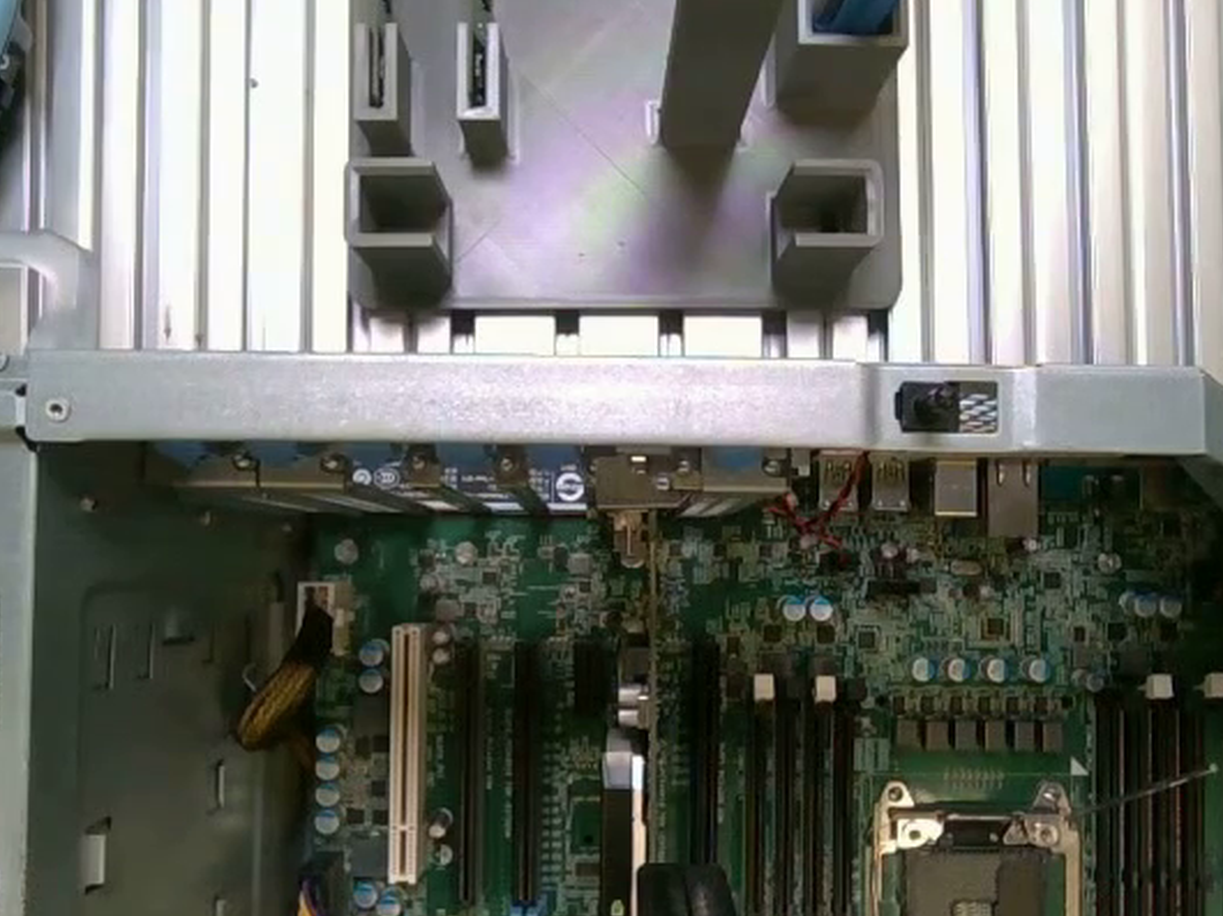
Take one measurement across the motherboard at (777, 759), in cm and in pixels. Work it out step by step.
Actual size ≈ 31.5 cm
Edge pixels: (315, 750), (1212, 769)
Apparent size = √((1212 − 315)² + (769 − 750)²) = 897 px
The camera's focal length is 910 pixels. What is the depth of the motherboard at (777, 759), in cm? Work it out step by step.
Distance from the camera = focal length × actual size / apparent size = 910 × 31.5 / 897 = 32.0 cm
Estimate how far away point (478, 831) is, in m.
0.32
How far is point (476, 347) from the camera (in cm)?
34.4
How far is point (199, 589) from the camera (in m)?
0.24
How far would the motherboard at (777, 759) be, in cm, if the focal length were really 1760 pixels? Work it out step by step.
Distance from the camera = focal length × actual size / apparent size = 1760 × 31.5 / 897 = 61.8 cm
